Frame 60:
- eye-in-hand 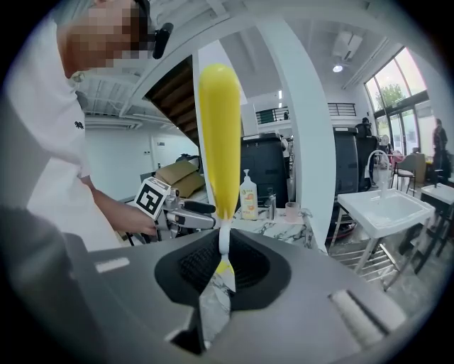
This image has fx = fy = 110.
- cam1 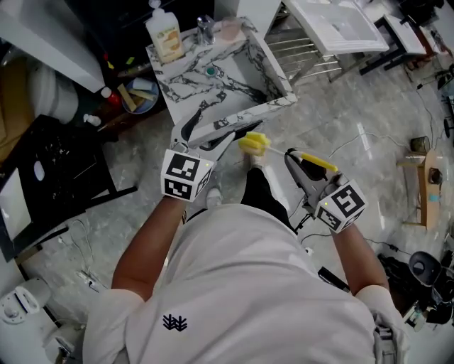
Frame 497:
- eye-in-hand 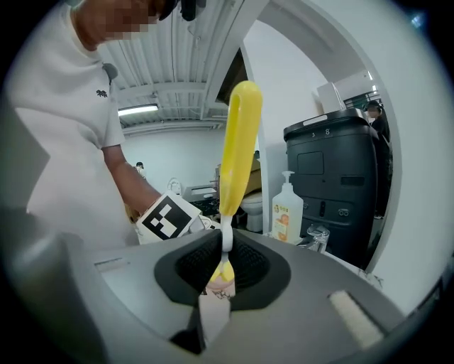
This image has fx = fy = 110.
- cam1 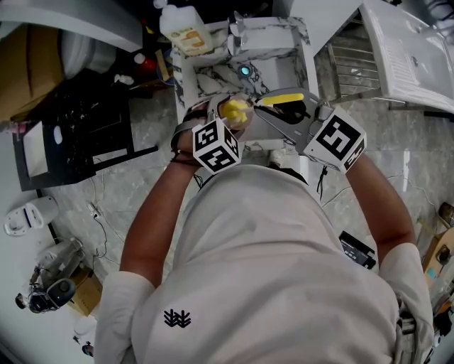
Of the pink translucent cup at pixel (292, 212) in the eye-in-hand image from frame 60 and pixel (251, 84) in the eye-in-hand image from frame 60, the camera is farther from pixel (251, 84) in the eye-in-hand image from frame 60.
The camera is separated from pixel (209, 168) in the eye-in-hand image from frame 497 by 3.59 m.
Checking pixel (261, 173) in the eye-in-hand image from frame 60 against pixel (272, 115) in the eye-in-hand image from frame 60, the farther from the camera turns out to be pixel (272, 115) in the eye-in-hand image from frame 60.
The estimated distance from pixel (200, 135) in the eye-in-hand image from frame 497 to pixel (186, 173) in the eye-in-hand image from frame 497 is 1.37 m.
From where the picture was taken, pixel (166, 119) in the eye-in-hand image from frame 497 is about 2.89 m away.
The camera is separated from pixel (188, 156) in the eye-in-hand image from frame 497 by 3.38 m.
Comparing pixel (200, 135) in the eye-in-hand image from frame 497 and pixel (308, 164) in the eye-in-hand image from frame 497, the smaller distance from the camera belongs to pixel (308, 164) in the eye-in-hand image from frame 497.
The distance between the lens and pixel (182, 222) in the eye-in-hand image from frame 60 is 0.22 m.
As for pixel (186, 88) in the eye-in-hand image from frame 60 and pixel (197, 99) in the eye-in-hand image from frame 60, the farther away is pixel (186, 88) in the eye-in-hand image from frame 60.
